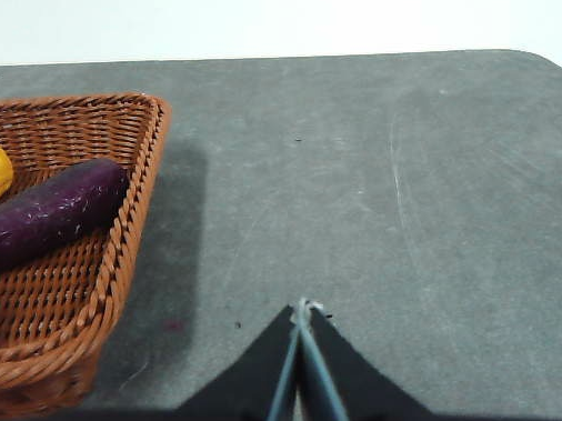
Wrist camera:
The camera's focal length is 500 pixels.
the depth at the basket @ (124, 233)? Roughly is fine.
That's 26 centimetres.
the depth at the spot at (530, 66)? Roughly is fine.
That's 67 centimetres.
the depth at the spot at (390, 49)? Roughly is fine.
That's 71 centimetres.
the depth at the spot at (86, 196)? Roughly is fine.
That's 33 centimetres.
the depth at the spot at (495, 293)? Roughly is fine.
That's 30 centimetres.
the depth at the spot at (399, 319)? Roughly is fine.
That's 29 centimetres.
How far from the camera would you say the spot at (221, 76) is? Roughly is fine.
Depth: 65 centimetres.
